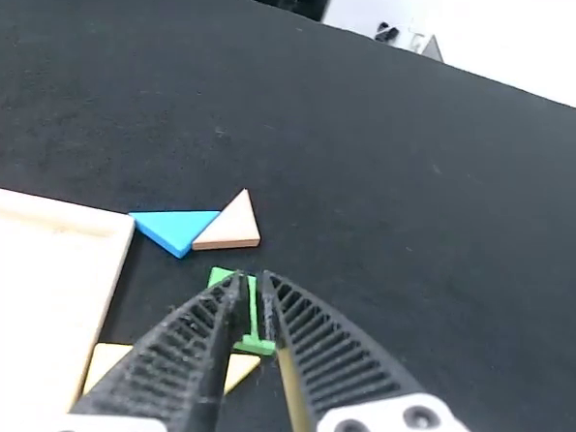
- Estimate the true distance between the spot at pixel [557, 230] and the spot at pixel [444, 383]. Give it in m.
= 0.158
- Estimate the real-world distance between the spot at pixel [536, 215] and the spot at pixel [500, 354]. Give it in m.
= 0.120
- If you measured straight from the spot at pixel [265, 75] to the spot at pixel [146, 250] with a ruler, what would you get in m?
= 0.165
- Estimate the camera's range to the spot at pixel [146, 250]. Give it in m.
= 0.214
